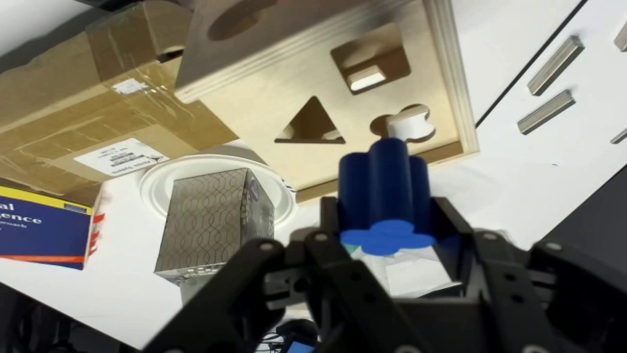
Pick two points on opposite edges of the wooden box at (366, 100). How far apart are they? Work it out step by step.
Real size ≈ 15.5 cm
Edges: (182, 100), (469, 100)
Size in the image = 469 − 182 = 287 px
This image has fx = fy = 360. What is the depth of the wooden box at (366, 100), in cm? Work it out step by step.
Depth = focal length × real size ÷ size in the image = 360 × 15.5 ÷ 287 = 19.4 cm
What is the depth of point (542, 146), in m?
0.449
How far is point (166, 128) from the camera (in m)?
0.326
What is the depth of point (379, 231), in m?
0.146
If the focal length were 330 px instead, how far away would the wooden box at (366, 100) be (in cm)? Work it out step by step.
Depth = focal length × real size ÷ size in the image = 330 × 15.5 ÷ 287 = 17.8 cm
